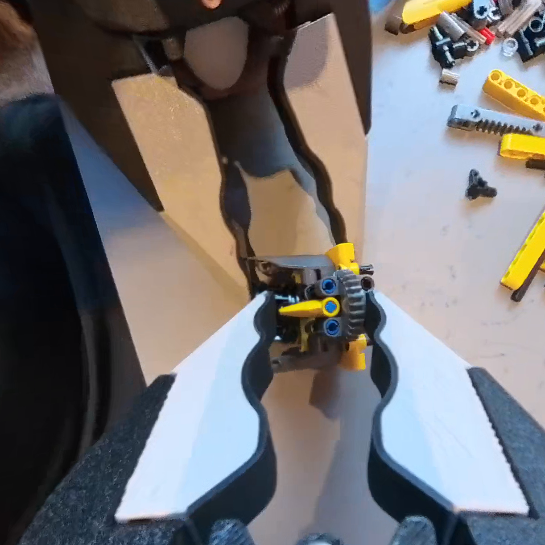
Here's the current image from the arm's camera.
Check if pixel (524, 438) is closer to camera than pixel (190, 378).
Yes.

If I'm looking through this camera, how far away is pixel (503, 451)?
62 millimetres.

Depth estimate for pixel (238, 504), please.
63 millimetres.

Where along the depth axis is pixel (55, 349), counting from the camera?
274 millimetres.

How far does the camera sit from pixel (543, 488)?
54 millimetres.

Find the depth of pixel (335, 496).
166 millimetres.

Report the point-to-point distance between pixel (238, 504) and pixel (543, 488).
57 millimetres.

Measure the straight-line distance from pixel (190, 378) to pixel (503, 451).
74 millimetres.

